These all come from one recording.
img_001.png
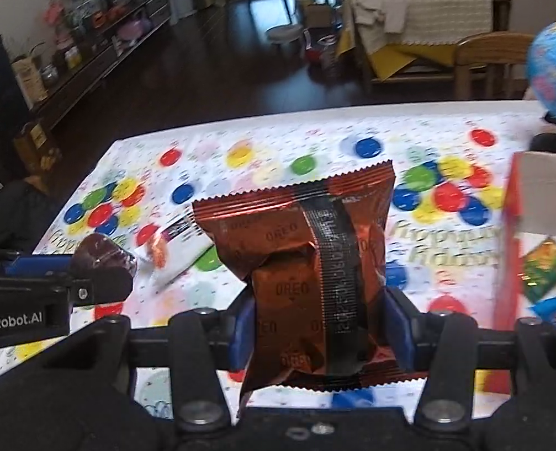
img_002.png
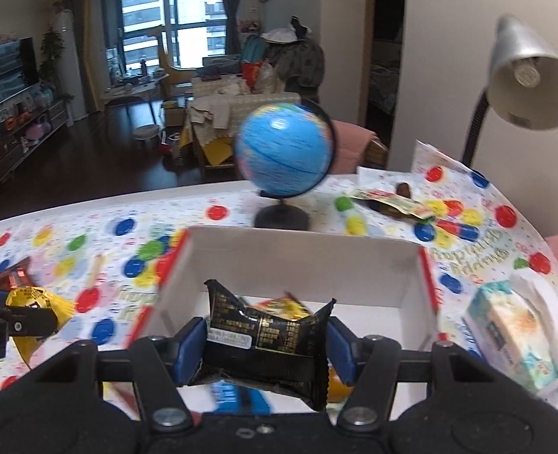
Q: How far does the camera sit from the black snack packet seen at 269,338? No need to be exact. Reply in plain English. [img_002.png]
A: 0.13m from the camera.
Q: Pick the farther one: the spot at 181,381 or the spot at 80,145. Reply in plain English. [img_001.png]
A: I think the spot at 80,145.
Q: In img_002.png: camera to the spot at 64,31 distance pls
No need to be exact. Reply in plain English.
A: About 3.14m from the camera.
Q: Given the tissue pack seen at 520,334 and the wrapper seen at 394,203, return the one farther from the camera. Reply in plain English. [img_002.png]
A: It's the wrapper.
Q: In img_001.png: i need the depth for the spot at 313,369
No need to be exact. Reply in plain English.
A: Its depth is about 0.13m.
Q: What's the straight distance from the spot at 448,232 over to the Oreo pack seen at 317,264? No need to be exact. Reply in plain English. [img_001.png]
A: 0.36m
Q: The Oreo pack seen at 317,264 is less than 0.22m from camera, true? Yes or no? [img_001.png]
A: yes
